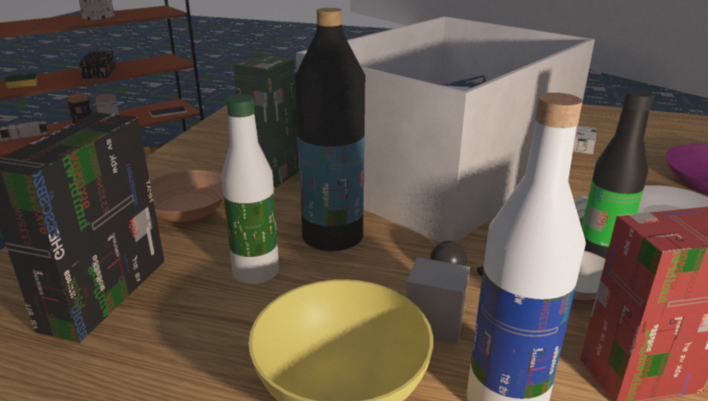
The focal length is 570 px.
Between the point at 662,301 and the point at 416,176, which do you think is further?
the point at 416,176

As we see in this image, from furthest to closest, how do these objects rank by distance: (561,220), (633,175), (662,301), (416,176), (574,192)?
(574,192) > (416,176) > (633,175) > (662,301) > (561,220)

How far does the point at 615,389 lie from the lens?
0.54m

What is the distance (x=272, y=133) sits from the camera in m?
0.91

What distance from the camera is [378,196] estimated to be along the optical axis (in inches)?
33.63

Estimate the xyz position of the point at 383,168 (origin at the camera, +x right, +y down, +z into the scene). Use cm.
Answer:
(4.3, -4.7, 82.6)

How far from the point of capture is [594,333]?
569 mm

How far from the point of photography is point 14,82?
206.2 cm

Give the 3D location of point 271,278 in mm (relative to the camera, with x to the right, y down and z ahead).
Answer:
(-105, 99, 725)

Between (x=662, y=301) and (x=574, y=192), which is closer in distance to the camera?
(x=662, y=301)

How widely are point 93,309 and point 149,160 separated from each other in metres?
0.47

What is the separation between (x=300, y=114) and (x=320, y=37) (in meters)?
0.10

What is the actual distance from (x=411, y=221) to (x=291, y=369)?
32.5 centimetres

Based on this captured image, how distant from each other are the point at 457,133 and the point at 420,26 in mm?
427

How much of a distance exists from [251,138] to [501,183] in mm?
399

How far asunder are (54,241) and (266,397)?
260mm

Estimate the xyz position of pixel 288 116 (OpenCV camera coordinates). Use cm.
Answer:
(-10.8, -13.8, 93.4)

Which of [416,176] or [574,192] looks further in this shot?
[574,192]

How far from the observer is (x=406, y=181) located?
806 mm

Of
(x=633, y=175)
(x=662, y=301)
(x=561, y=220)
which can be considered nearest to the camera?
(x=561, y=220)

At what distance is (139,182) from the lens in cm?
68.1

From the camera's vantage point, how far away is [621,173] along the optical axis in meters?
0.68

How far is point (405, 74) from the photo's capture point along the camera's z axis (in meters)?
1.08
